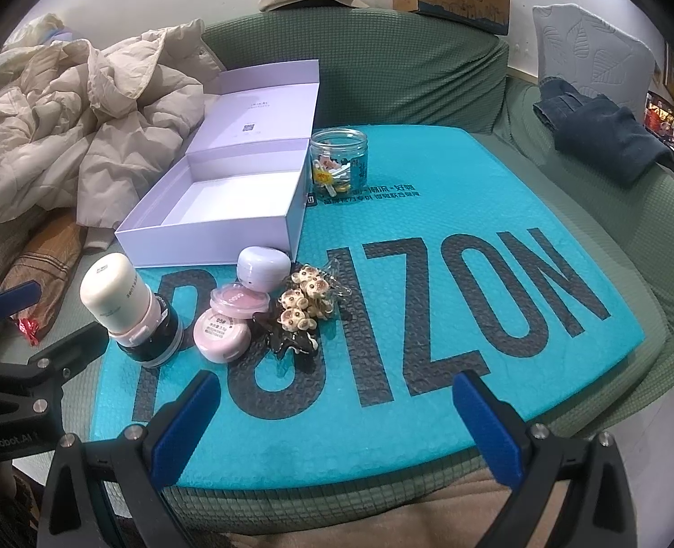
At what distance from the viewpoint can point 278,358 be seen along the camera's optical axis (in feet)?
0.659

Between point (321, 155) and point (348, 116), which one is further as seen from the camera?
point (348, 116)

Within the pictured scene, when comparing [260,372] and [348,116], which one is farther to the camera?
[348,116]

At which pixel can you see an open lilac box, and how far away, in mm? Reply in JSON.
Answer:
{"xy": [221, 203], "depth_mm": 373}

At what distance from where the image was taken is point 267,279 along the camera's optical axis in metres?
0.236

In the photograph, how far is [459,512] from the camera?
0.132m

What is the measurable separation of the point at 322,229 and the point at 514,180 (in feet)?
1.212

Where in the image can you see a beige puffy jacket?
(76, 127)

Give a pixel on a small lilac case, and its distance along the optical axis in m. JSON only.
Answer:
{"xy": [262, 265], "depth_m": 0.235}

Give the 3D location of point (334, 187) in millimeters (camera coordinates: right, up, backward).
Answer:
(-4, 116, -360)

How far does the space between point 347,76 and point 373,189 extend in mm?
367

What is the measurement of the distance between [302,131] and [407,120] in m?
0.371

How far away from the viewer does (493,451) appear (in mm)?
65

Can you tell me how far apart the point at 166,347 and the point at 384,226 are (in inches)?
10.55

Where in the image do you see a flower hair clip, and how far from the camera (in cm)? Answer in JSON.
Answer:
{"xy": [302, 304], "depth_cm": 20.9}

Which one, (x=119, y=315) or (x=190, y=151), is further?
(x=190, y=151)

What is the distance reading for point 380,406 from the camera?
185mm

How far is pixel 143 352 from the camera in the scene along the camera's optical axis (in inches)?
7.38

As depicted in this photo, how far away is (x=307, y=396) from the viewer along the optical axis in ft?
0.634

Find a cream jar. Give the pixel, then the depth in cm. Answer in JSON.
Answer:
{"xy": [117, 294], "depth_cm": 15.4}

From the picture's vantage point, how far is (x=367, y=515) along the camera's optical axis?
0.153 meters

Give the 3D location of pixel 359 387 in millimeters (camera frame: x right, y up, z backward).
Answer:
(17, -85, -197)
